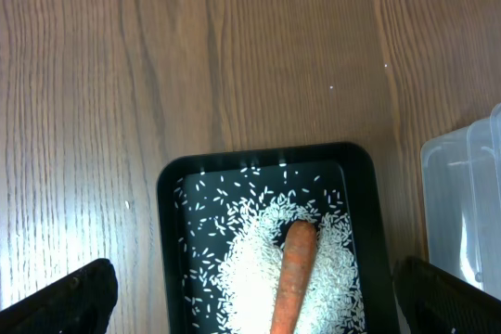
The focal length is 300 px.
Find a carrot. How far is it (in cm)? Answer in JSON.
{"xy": [301, 236], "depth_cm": 26.1}
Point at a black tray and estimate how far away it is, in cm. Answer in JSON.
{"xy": [339, 161], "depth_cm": 30.0}
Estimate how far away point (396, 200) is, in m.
0.313
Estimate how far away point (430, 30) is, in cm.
35.0
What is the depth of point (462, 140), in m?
0.268
